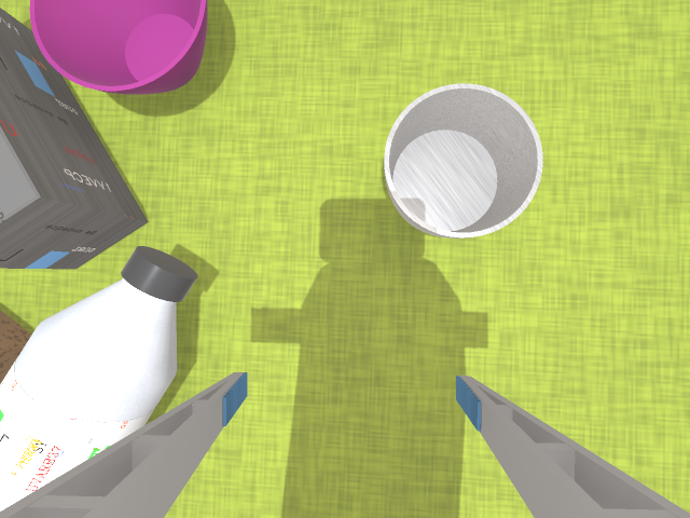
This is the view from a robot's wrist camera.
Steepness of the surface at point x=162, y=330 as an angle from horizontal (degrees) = 77 deg
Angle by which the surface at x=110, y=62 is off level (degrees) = 58 deg
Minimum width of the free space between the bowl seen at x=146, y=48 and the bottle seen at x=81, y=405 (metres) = 0.07 m
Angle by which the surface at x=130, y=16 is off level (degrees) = 58 deg
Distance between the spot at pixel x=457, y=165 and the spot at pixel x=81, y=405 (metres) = 0.21 m
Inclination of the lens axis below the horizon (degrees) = 86 deg
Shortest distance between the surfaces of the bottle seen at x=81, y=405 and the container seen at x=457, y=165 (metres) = 0.10 m
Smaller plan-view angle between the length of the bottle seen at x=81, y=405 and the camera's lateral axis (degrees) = 58 deg
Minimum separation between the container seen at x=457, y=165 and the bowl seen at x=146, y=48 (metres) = 0.10 m
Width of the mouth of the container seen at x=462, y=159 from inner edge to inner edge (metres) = 0.07 m
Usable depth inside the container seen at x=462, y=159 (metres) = 0.03 m
